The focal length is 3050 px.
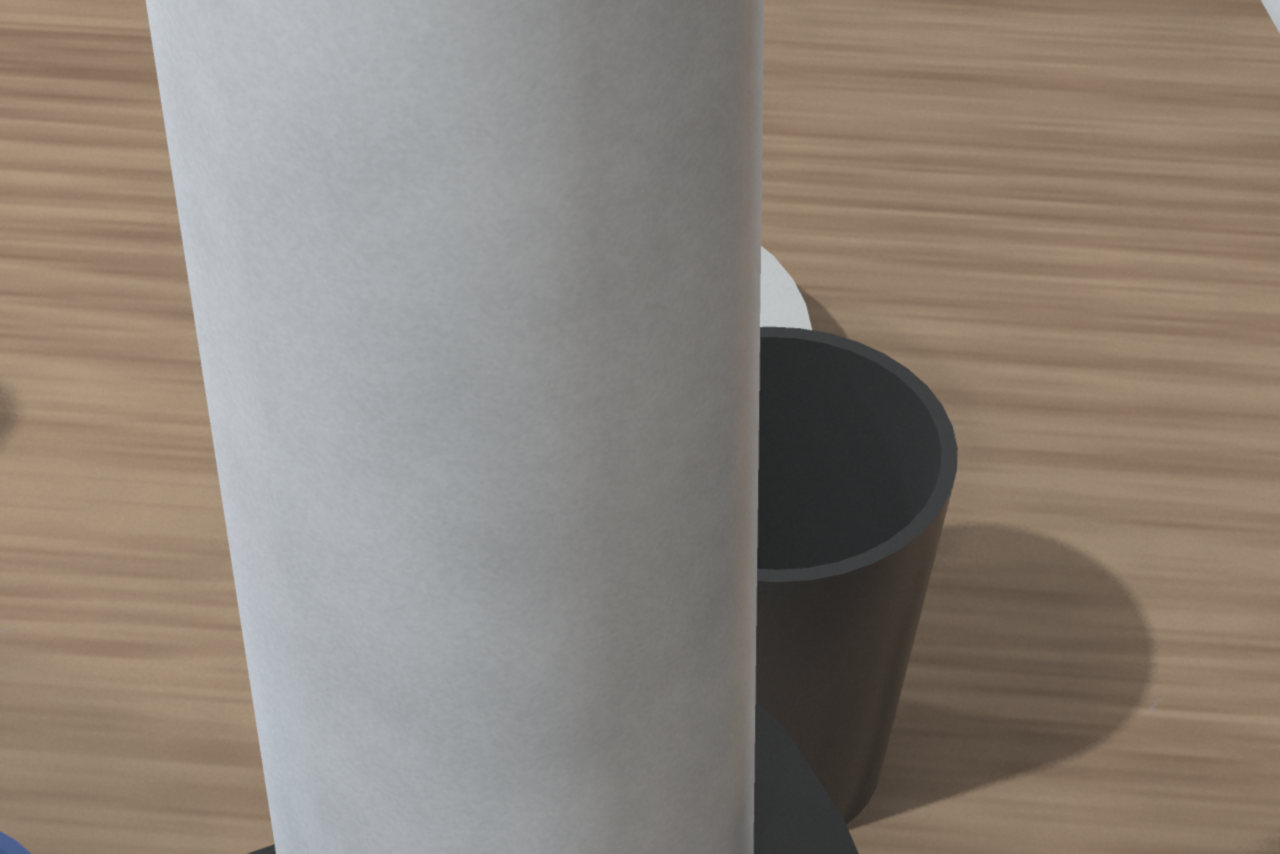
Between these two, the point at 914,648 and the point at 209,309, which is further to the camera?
the point at 914,648

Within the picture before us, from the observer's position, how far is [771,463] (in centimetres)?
60.3

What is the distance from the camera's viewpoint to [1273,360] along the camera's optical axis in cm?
70.8

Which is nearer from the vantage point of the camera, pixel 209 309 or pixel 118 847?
pixel 209 309

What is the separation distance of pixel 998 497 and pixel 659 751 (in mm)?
325

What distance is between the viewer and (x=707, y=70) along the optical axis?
0.993 ft

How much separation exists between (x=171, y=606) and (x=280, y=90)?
0.375 metres

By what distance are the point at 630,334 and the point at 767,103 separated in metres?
0.472

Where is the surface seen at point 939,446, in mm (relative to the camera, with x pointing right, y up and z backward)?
(55, -4, -563)

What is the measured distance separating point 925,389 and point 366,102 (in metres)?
0.296

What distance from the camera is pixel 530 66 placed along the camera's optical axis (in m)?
0.287

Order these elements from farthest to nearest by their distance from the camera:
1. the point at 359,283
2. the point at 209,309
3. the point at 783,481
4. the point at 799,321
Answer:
1. the point at 799,321
2. the point at 783,481
3. the point at 209,309
4. the point at 359,283

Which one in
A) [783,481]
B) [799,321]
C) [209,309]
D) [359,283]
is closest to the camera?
[359,283]

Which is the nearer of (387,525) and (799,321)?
(387,525)

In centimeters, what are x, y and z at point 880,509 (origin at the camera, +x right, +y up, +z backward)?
(4.7, -1.6, -59.5)

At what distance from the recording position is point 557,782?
1.169ft

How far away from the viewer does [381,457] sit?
1.051 ft

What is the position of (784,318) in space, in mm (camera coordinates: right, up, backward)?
(32, 24, -684)

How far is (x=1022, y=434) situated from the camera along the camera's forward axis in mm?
691

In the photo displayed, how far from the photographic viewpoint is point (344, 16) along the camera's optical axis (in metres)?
0.282

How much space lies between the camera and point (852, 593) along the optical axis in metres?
0.545

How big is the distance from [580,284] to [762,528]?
30.9 centimetres
